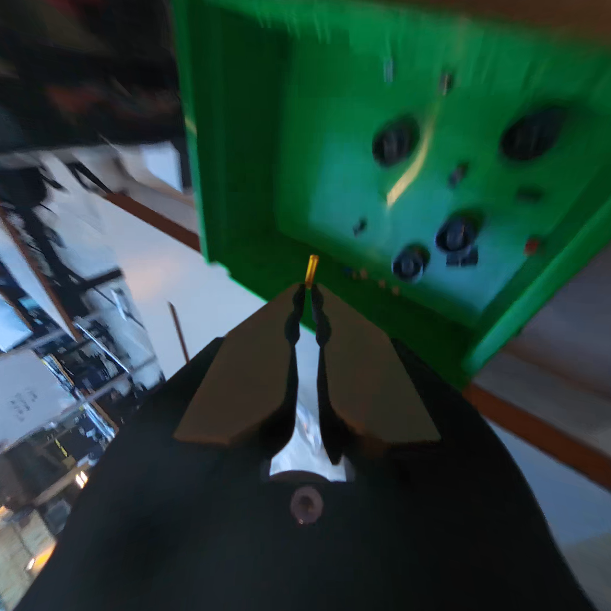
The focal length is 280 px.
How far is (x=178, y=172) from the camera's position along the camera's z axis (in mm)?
373

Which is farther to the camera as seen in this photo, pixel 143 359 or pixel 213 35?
pixel 143 359

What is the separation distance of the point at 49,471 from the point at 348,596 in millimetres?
6175

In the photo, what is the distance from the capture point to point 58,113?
0.226m

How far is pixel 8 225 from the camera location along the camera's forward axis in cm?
127.2

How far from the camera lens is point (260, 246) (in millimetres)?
343

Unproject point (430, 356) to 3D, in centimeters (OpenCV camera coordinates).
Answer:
(11.8, 4.8, 25.8)

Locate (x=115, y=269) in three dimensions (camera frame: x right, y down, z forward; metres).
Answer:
(-1.315, -0.245, 1.938)

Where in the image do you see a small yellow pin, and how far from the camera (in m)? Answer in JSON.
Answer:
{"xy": [312, 269], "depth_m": 0.144}

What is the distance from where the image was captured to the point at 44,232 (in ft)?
4.743

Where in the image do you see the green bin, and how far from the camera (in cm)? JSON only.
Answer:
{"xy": [251, 132], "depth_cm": 27.0}

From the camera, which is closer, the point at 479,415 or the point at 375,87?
the point at 479,415

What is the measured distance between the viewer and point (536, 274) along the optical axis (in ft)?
0.621

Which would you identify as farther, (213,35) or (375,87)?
(375,87)

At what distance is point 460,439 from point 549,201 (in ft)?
0.724

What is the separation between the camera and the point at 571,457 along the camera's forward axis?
208 millimetres

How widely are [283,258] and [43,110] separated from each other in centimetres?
22.9

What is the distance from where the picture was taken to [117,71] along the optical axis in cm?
24.8

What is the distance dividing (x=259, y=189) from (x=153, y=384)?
3.364 metres
